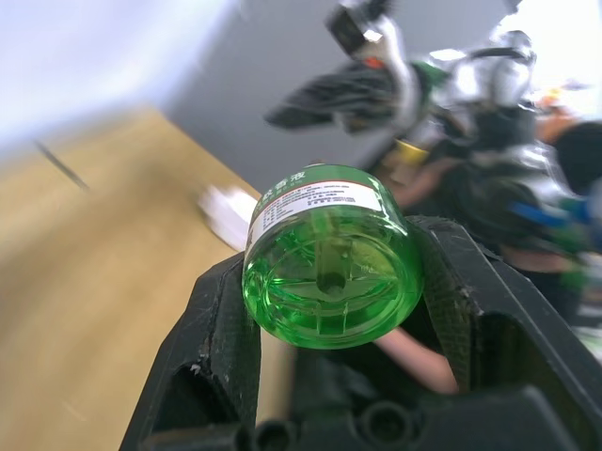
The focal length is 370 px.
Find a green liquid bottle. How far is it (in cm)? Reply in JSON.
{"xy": [333, 272], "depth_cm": 8.6}
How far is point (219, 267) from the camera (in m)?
0.092
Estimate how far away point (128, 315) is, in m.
0.365
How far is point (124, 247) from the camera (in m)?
0.415
